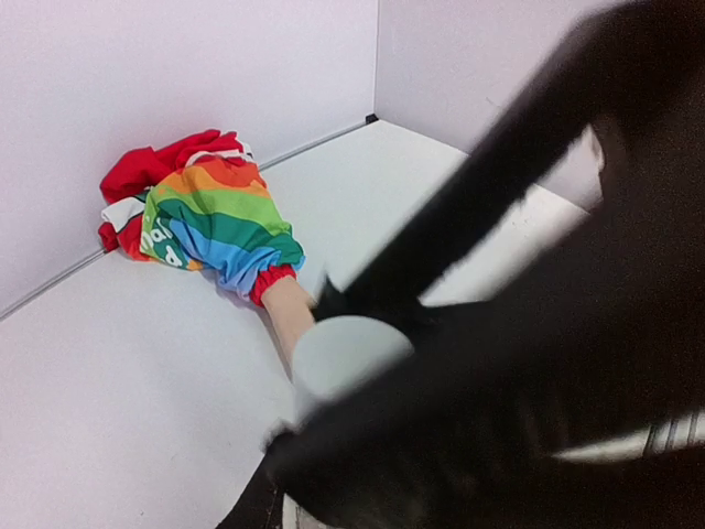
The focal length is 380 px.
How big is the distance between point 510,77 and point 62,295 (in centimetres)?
83.0

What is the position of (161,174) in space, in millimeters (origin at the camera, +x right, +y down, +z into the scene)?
(-264, -120, 493)

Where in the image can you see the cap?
(344, 355)

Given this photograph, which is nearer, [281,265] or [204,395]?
[204,395]

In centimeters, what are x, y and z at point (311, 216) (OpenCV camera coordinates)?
(-4.7, -6.1, 55.6)

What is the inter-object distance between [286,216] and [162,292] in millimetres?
214

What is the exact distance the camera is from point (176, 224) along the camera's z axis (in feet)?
1.500

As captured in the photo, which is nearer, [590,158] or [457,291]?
[457,291]

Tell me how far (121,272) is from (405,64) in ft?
2.275

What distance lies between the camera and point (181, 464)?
0.939 ft

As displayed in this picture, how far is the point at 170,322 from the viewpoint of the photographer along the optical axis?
0.409 m

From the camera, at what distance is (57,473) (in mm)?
259

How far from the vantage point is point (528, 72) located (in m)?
0.562

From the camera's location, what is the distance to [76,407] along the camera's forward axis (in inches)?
12.47

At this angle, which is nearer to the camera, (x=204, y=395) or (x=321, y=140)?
(x=204, y=395)

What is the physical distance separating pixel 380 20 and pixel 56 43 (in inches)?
25.66

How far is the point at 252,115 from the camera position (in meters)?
0.643

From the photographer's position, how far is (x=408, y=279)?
7.0cm
